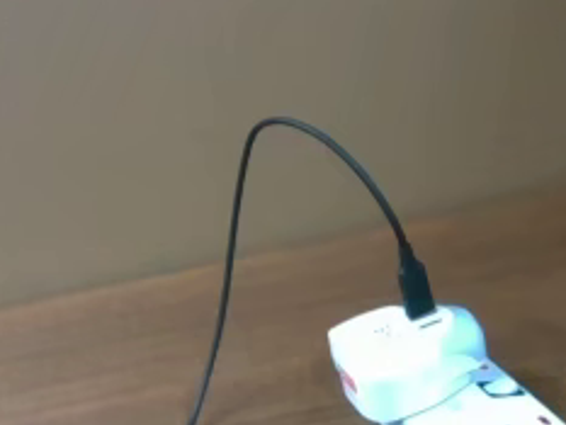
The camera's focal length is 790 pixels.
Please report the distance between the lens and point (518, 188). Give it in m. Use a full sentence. Point (518, 188) appears at a camera distance of 0.637 m.
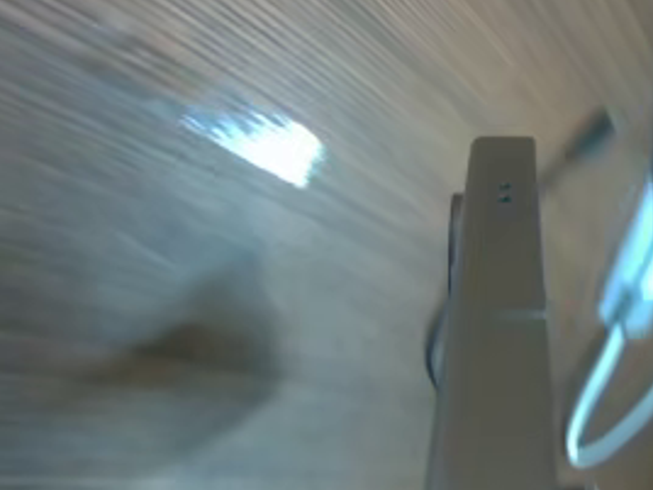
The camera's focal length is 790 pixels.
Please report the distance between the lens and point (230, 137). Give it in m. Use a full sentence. Point (230, 137) appears at a camera distance of 0.266 m.
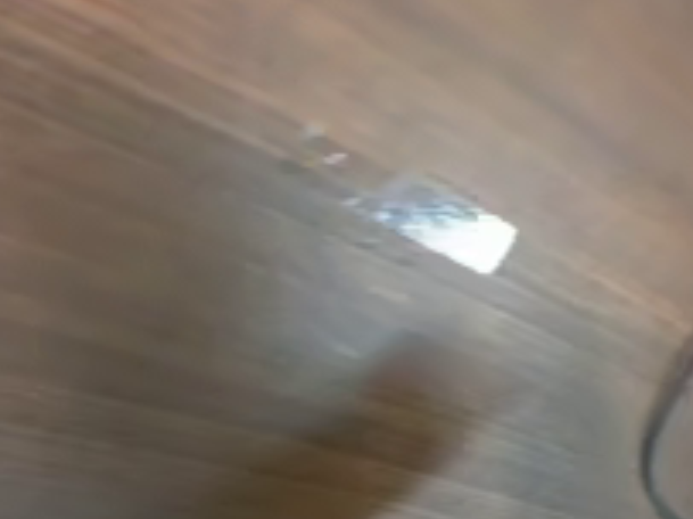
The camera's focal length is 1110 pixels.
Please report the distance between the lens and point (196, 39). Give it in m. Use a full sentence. Point (196, 39) appears at a camera distance of 0.305 m.
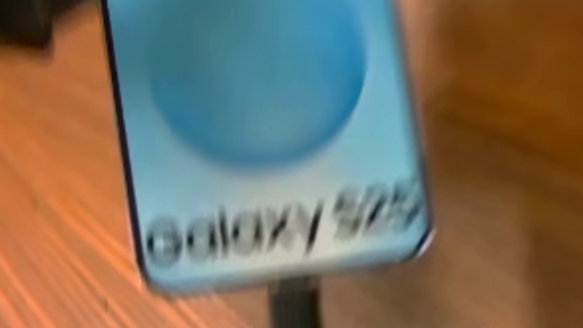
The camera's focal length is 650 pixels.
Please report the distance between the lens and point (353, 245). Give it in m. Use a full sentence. Point (353, 245) appears at a camera distance of 0.143 m.
